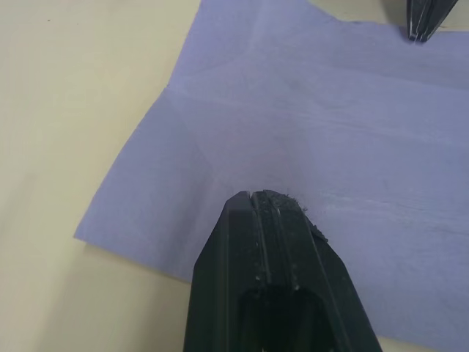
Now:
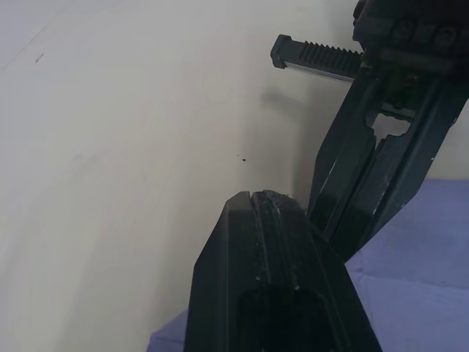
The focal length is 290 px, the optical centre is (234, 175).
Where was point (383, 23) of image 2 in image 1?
out of view
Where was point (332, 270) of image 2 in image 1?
on the gripper
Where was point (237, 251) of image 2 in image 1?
on the gripper
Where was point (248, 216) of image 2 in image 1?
on the gripper
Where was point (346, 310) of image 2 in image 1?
on the gripper
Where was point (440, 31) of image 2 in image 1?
out of view
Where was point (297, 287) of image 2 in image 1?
on the gripper
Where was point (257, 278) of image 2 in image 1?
on the gripper
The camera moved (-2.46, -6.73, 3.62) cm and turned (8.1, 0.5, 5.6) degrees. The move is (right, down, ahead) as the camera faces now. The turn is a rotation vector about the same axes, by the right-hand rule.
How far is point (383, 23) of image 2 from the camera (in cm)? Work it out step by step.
Same point in image 1: out of view, so can't triangulate
Estimated depth ≈ 9.2 cm
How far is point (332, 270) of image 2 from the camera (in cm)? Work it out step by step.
Same point in image 1: it moves with the camera, so can't triangulate
Estimated depth ≈ 6.1 cm
